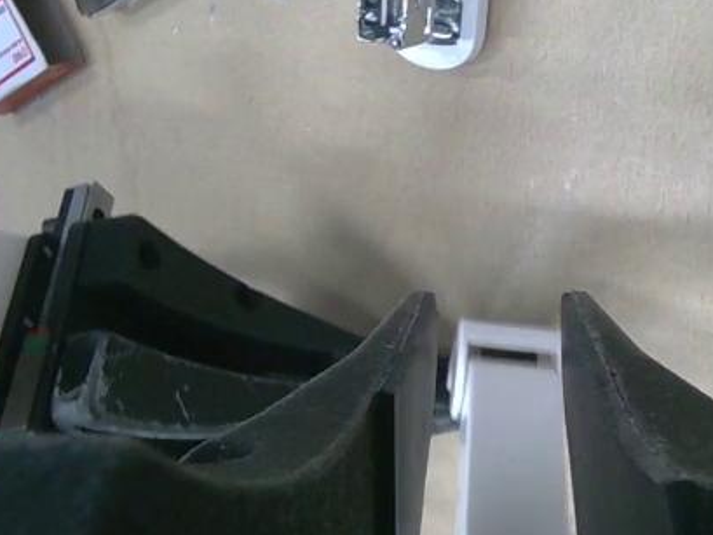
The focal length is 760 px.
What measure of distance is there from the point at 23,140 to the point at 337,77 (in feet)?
0.62

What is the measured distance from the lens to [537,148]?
0.21 m

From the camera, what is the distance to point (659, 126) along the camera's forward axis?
186 millimetres

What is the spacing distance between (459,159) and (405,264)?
4.6 centimetres

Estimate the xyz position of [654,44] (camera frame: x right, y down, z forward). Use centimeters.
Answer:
(7.5, -5.6, 17.8)

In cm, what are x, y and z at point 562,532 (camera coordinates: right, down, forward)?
(4.4, 5.6, 15.8)

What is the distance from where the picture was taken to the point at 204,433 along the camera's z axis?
0.671 ft

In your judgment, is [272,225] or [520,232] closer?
[520,232]

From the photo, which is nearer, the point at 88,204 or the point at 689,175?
the point at 689,175

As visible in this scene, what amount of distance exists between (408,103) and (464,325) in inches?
3.02

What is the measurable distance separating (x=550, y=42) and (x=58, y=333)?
142mm

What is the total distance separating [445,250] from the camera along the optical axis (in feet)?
0.81

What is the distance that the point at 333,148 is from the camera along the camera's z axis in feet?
0.85

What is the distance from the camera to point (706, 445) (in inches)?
2.76

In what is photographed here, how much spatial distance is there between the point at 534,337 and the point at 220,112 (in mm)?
153

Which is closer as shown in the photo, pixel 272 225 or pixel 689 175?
pixel 689 175

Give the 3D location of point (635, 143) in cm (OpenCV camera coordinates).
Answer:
(7.4, -3.3, 19.2)

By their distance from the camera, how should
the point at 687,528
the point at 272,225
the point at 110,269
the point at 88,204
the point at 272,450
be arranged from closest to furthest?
the point at 687,528 < the point at 272,450 < the point at 110,269 < the point at 88,204 < the point at 272,225

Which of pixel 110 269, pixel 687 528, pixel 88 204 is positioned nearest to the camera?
pixel 687 528

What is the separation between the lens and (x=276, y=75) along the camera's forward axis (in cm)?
26.1

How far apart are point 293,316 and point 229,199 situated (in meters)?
0.08

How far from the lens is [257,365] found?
8.96 inches

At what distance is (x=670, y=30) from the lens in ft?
0.57
